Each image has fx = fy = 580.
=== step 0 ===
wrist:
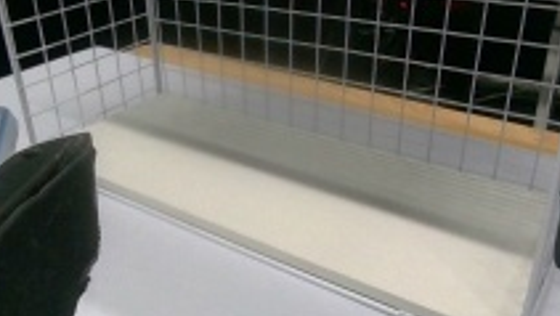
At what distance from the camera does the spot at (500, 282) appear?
About 33.5 centimetres.
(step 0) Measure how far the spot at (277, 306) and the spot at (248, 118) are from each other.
About 23.7 centimetres.
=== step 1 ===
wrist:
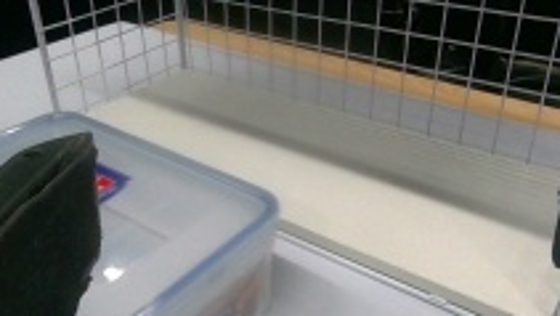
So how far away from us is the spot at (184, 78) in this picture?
About 57.0 centimetres.
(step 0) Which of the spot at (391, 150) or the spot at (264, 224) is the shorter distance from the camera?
The spot at (264, 224).
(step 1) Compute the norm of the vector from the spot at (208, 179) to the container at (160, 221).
About 4.0 centimetres.
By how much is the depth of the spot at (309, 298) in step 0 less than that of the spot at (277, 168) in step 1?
7.6 centimetres.
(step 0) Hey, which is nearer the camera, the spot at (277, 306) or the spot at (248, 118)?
The spot at (277, 306).
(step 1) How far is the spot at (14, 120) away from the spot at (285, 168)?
About 26.7 centimetres.
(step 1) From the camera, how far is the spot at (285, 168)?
About 42.1 centimetres.
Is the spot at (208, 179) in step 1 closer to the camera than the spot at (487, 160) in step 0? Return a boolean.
True
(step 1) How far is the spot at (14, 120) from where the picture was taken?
About 51.9 centimetres.
